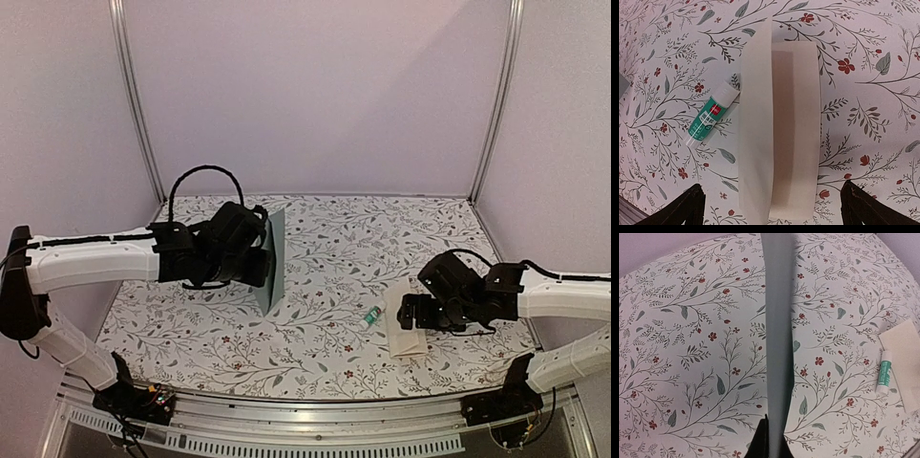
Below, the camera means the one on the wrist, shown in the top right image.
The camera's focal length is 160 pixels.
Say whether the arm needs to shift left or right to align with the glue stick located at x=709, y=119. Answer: Left.
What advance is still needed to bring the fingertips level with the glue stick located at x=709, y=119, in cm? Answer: ~8.3 cm.
